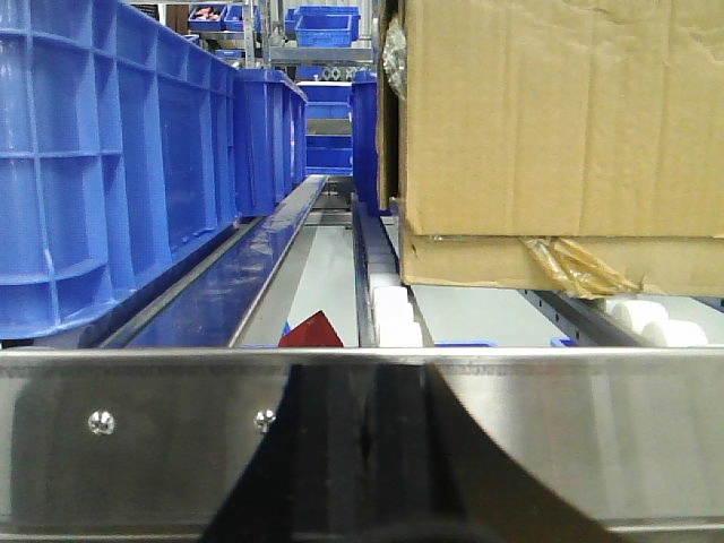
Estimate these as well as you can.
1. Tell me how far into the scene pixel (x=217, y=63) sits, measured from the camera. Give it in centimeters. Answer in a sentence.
The camera is separated from pixel (x=217, y=63) by 52.7 centimetres.
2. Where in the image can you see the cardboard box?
(x=554, y=136)
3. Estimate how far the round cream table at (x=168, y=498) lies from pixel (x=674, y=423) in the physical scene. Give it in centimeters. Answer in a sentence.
No round cream table in view, so I can't say.
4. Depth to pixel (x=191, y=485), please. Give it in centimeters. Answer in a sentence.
Seen from the camera, pixel (x=191, y=485) lies at a depth of 20.3 centimetres.
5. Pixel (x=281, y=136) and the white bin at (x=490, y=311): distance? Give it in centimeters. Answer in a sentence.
This image doesn't seem to have a white bin in it.
